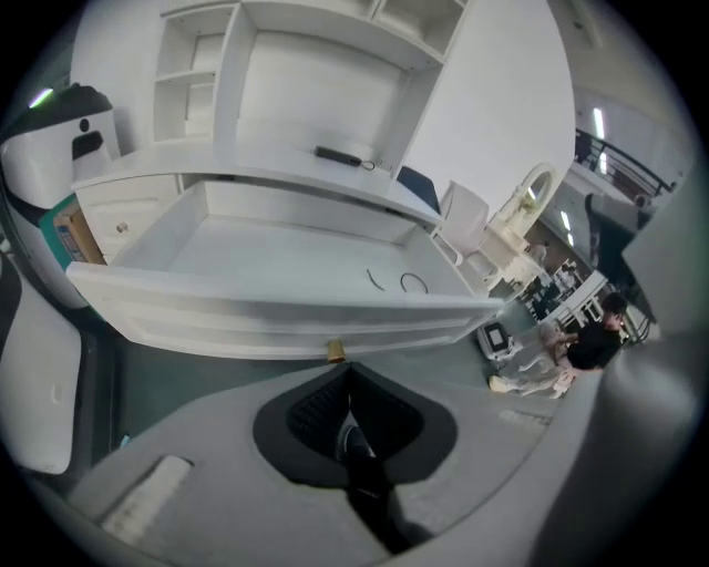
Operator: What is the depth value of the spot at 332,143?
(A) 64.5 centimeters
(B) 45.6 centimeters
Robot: A
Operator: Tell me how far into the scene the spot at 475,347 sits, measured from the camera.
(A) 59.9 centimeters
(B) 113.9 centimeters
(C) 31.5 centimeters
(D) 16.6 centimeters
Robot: B
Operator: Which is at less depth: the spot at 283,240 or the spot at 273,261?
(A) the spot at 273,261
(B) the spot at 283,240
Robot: A
